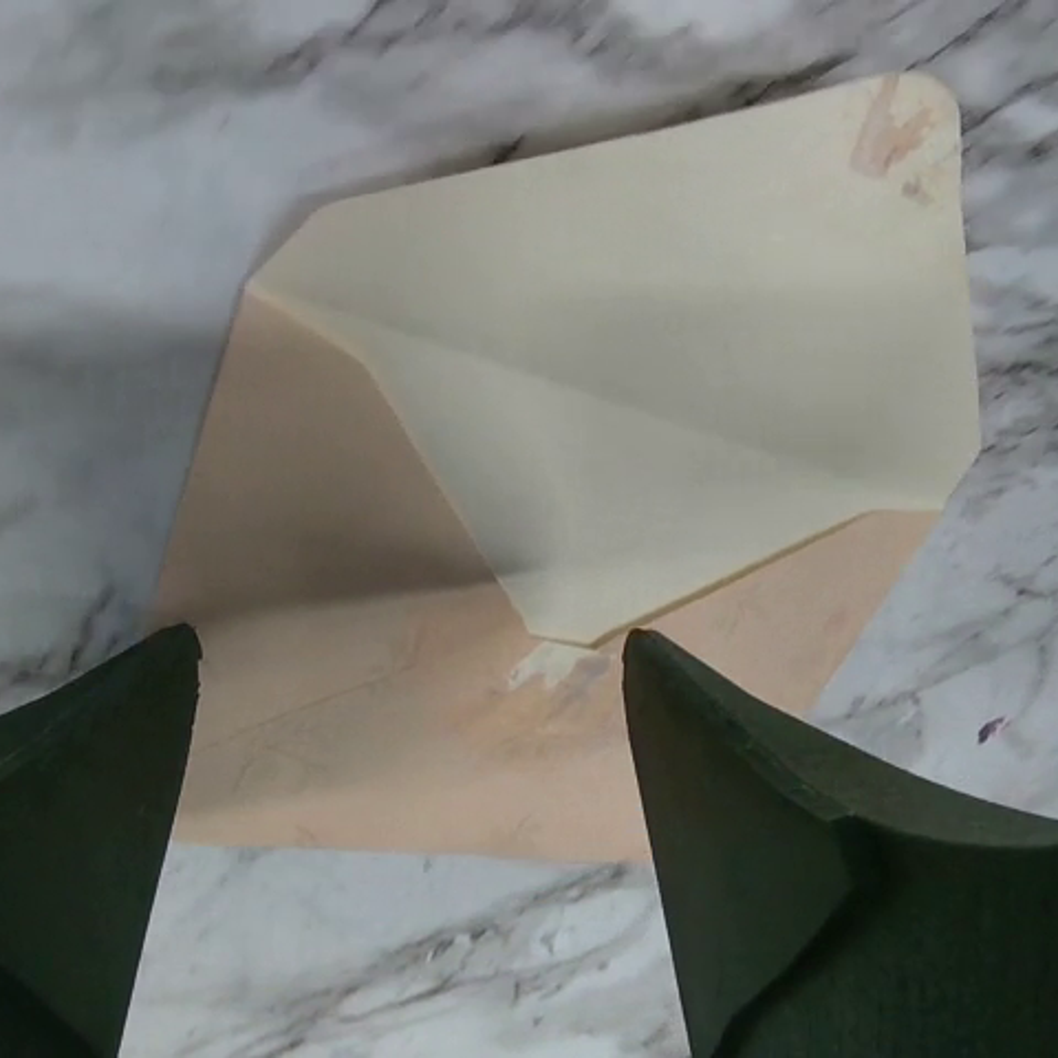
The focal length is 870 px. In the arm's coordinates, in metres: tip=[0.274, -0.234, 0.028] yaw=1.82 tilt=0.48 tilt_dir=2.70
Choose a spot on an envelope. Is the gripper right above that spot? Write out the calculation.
Envelope: pixel (541, 406)
Spot straight below the gripper: (386, 603)
Offset right in the image ≈ 0.028 m
Offset up in the image ≈ 0.036 m
Image right, in the arm's axes = (cos(yaw), sin(yaw)) = (cos(1.82), sin(1.82)) = (-0.247, 0.969)
Image up, in the arm's axes = (-sin(yaw), cos(yaw)) = (-0.969, -0.247)
Move = offset right · image right + offset up · image up = 0.028 · (-0.247, 0.969) + 0.036 · (-0.969, -0.247) = (-0.042, 0.018) m
New position = tip + move = (0.274, -0.234) + (-0.042, 0.018) = (0.232, -0.216) m
Length of the move = √((-0.042)² + 0.018²) = 0.046 m
Lined up (within 0.02 m)? 0.046 ≥ 0.02, so no
